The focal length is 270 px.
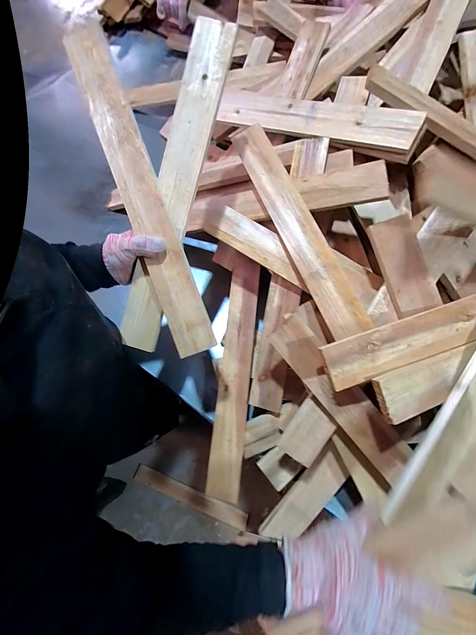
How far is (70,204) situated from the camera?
72.1cm

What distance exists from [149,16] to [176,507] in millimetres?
1815

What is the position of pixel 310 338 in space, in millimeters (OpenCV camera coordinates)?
(110, 32, 407)

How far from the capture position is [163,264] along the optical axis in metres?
0.398

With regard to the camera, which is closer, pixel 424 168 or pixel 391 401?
pixel 391 401

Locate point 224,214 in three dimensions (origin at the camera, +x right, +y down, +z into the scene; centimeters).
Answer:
(-2.6, -19.4, 50.5)

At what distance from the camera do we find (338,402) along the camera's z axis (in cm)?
40.9

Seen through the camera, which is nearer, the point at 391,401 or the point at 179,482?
the point at 391,401

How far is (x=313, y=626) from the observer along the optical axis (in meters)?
0.489

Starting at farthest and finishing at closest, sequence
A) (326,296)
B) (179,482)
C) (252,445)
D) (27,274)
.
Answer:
(179,482), (252,445), (326,296), (27,274)

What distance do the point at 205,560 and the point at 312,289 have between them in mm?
390

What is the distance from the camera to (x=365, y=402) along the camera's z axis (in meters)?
0.407

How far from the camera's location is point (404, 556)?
299 millimetres

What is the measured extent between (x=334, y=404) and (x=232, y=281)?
316mm

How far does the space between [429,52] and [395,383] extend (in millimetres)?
564

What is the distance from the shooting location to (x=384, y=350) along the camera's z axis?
365 millimetres

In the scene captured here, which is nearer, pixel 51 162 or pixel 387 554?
pixel 387 554

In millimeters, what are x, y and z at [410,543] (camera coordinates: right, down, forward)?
(195, 254, 303)

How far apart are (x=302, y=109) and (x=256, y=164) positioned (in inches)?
5.98

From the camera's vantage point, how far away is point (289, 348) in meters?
0.410

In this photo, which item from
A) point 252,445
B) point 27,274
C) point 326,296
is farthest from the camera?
point 252,445

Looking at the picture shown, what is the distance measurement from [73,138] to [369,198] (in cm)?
90.3

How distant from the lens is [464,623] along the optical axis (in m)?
0.397
